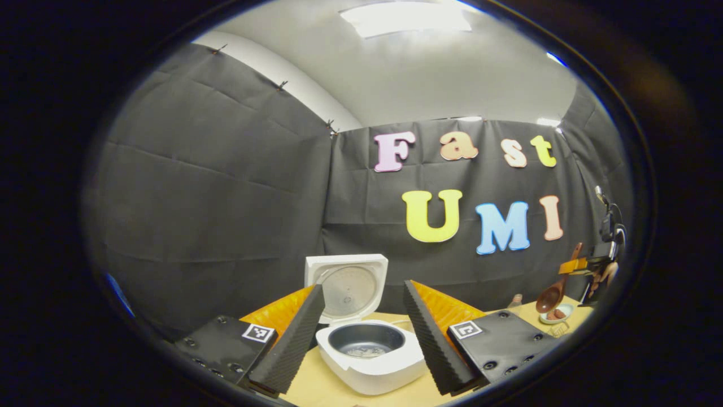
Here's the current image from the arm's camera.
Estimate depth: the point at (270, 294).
~74.1 centimeters.
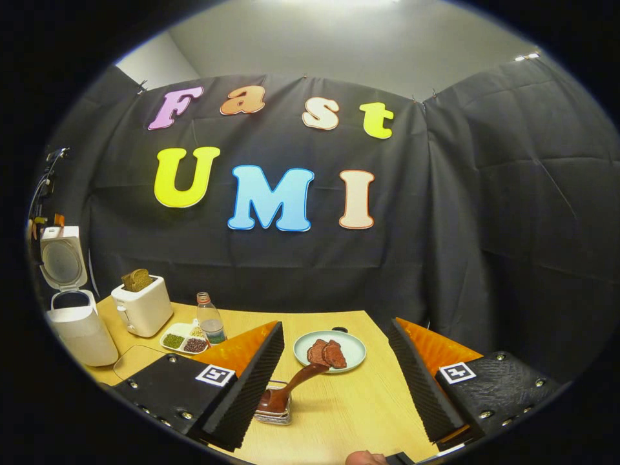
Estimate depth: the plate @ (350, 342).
~51.9 centimeters.
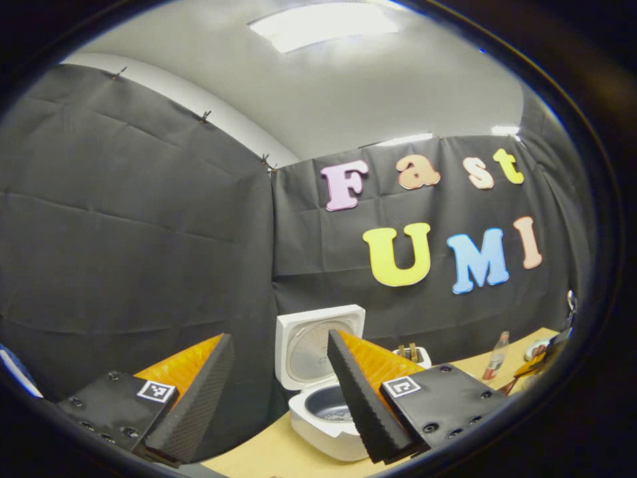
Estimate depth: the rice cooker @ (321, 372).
~44.9 centimeters.
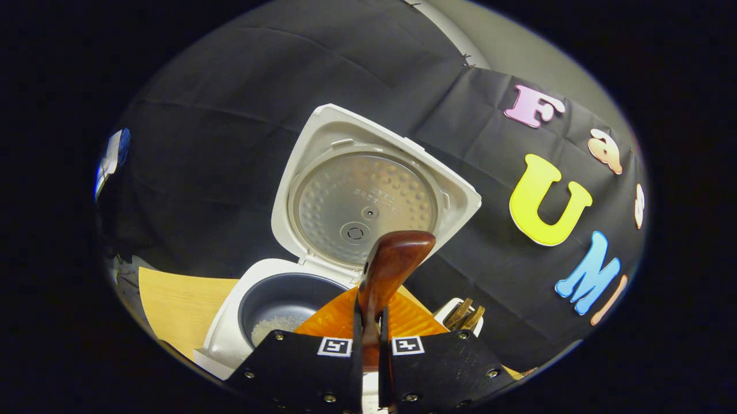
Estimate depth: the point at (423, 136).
~79.2 centimeters.
